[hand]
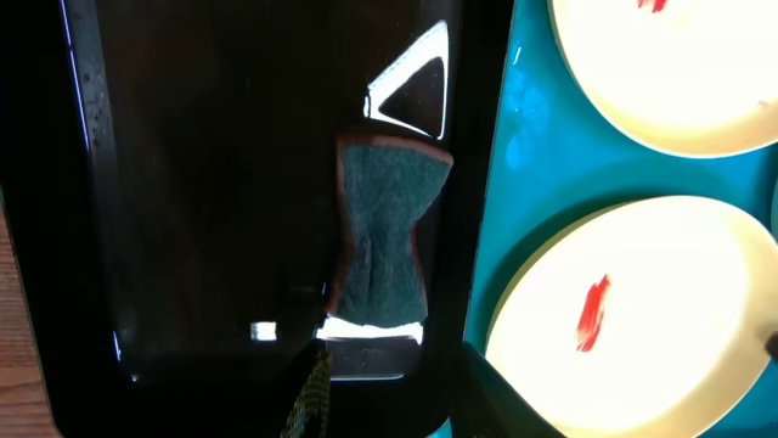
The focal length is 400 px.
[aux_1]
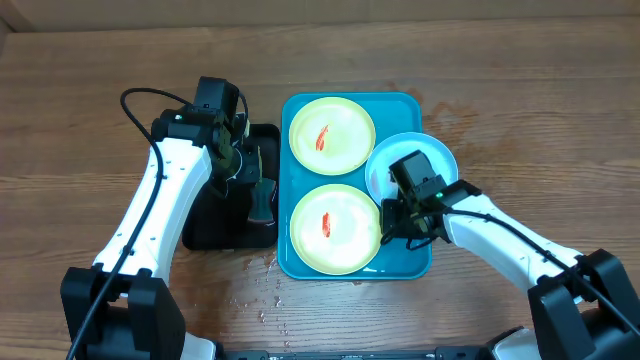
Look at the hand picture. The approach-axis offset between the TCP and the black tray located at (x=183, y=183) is 10.7cm.
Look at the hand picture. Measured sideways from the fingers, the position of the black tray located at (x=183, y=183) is 9.9cm to the left.
